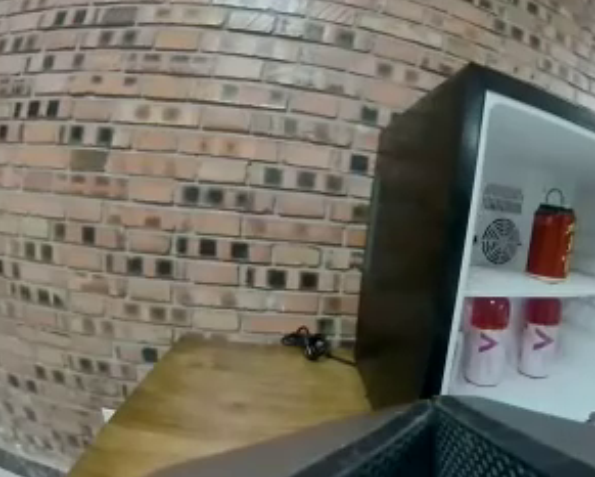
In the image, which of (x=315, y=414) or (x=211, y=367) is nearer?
(x=315, y=414)

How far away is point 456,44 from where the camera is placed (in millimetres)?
679

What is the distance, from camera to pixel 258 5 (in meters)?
0.707

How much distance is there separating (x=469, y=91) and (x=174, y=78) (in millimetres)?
734

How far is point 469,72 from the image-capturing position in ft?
0.740

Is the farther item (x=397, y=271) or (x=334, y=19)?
(x=334, y=19)

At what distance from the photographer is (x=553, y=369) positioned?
422 millimetres

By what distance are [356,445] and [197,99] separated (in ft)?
2.686

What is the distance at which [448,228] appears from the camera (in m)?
0.246

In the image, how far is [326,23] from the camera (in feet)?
2.304

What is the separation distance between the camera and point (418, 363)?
28.4 cm

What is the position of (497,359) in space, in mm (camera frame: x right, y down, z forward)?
(310, 204, 405)

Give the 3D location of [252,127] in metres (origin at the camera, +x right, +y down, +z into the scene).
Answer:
(-0.115, -0.258, 0.750)

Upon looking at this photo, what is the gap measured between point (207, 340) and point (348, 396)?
355mm

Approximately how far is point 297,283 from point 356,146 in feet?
1.212

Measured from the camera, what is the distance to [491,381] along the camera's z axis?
1.350 feet

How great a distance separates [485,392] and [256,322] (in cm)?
56.8

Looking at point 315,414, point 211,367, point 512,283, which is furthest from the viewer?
point 211,367

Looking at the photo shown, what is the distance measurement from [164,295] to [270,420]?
47.1 centimetres

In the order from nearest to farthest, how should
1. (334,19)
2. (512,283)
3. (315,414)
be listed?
(512,283) < (315,414) < (334,19)

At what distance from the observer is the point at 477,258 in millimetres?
450

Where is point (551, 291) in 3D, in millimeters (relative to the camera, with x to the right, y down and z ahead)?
(305, 69, 288)

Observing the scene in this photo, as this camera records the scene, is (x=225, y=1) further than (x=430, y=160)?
Yes
